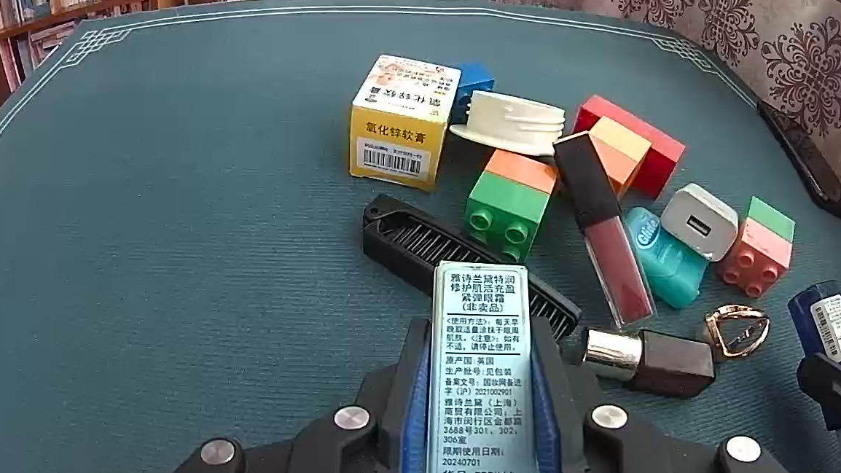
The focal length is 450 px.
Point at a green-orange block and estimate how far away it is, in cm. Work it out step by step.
Pixel: (503, 213)
Edge pixels: (467, 201), (537, 229)
Size in pixels = √((537 - 467)² + (229 - 201)²) = 75 px
True size ≈ 3.1 cm
Depth = focal length · true size / size in pixels = 450 · 3.1 / 75 = 18.6 cm
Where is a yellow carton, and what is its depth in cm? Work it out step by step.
Pixel: (402, 104)
Edge pixels: (351, 110), (445, 131)
Size in pixels = √((445 - 351)² + (131 - 110)²) = 96 px
True size ≈ 4.4 cm
Depth = focal length · true size / size in pixels = 450 · 4.4 / 96 = 20.6 cm
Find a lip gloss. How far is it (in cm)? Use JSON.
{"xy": [597, 206], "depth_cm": 18.8}
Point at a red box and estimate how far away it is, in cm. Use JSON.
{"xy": [662, 160], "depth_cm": 22.9}
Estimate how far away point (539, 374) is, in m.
0.093
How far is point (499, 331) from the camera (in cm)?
10.6
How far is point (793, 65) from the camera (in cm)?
38.3
